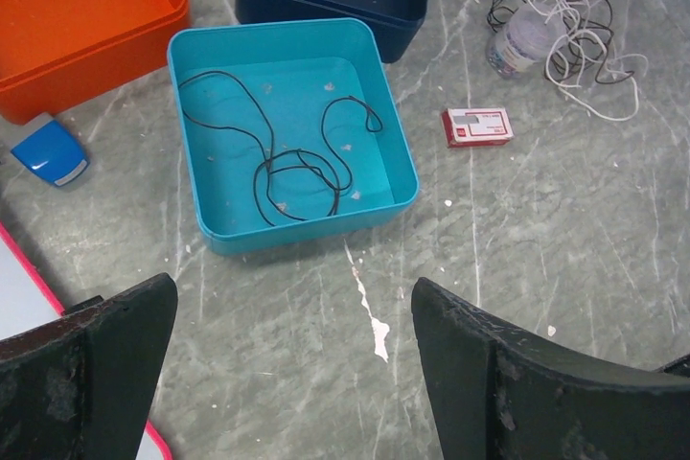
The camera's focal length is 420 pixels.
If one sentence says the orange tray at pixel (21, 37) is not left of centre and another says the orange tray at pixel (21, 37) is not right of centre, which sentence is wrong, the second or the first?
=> The first
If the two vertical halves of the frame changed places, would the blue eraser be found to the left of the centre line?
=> No
